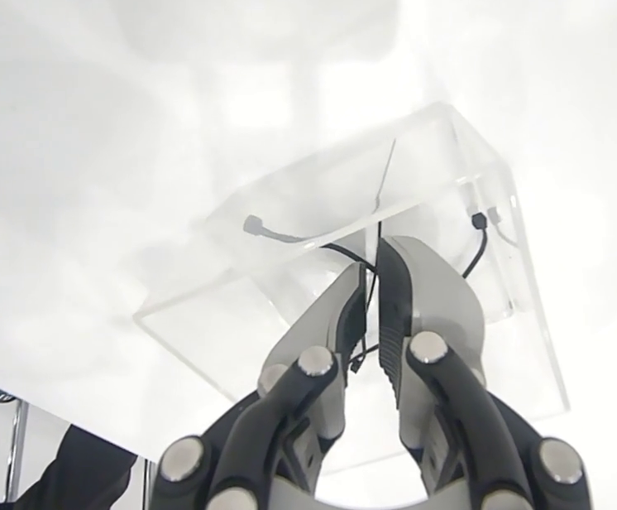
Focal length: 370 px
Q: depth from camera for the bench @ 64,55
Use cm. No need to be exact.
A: Around 11 cm.
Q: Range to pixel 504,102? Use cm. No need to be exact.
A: Around 9 cm.
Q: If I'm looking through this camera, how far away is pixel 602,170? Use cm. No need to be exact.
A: Around 10 cm.
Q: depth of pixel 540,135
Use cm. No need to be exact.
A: Around 10 cm.
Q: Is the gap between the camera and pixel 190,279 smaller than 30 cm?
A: Yes.
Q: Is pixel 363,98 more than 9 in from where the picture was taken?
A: No.
